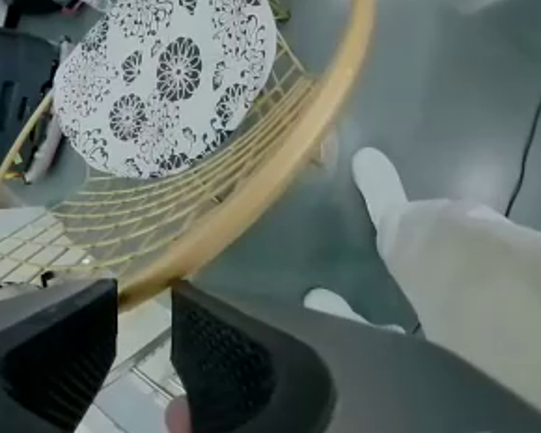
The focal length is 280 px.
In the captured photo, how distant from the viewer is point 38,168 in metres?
0.942

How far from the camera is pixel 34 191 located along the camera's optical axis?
1085mm

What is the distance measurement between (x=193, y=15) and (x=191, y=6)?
17mm

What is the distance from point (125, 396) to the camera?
2.025ft

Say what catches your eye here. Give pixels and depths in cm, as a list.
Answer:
- white shoe [375, 180]: 74.8 cm

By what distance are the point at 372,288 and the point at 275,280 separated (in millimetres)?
263

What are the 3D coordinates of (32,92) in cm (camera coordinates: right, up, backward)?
(-90.5, 46.2, -75.8)

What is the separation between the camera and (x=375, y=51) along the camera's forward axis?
734 millimetres

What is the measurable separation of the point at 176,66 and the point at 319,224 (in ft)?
1.930

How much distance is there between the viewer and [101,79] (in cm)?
38.0

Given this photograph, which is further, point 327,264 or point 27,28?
point 27,28

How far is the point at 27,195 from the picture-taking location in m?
1.103

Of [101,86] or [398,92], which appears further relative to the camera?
[398,92]

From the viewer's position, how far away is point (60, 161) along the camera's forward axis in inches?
39.95

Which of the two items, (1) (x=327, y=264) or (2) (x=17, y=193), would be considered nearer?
(1) (x=327, y=264)

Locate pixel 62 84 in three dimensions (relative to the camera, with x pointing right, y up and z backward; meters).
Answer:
(-0.357, 0.227, -0.368)

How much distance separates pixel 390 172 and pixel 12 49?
1.299 metres

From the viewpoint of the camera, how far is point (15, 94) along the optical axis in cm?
69.0
